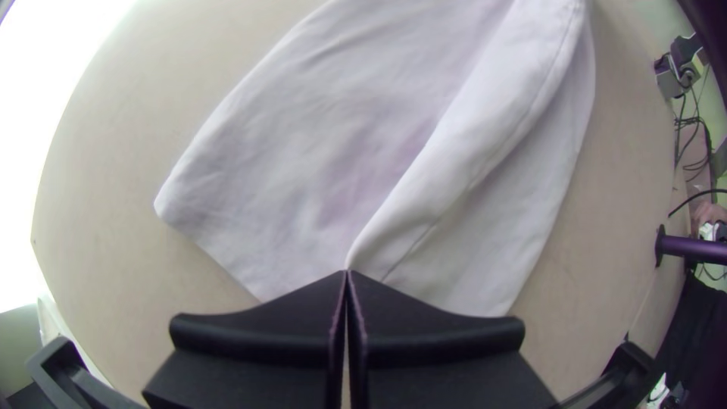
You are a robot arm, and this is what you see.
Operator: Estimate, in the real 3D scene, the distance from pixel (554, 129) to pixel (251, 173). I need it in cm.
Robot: approx 22 centimeters
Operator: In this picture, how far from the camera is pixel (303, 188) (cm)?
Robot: About 15 centimeters.
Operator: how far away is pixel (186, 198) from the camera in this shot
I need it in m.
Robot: It's about 0.14 meters away.
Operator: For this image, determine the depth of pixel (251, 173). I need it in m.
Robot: 0.15 meters or so.
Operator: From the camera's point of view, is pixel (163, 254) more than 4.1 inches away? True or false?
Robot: True
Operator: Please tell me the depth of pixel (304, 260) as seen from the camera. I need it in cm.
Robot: I'd estimate 15 centimeters.
